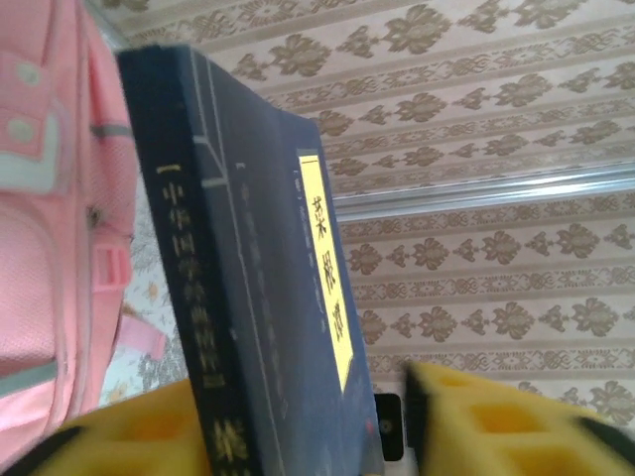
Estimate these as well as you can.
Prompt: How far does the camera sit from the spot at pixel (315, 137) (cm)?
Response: From the lens, the spot at pixel (315, 137) is about 16.1 centimetres away.

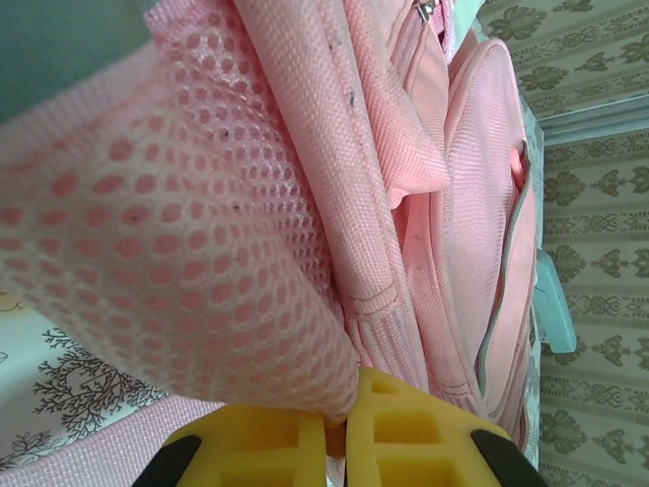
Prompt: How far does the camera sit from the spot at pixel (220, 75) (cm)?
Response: From the lens, the spot at pixel (220, 75) is about 6.8 centimetres away.

